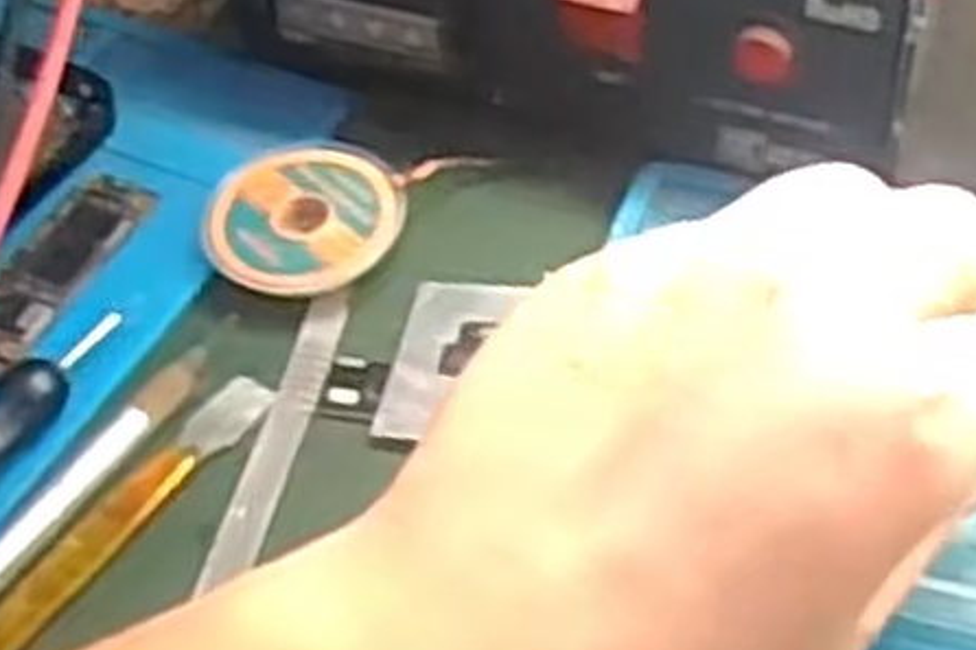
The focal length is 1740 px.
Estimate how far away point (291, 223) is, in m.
0.40
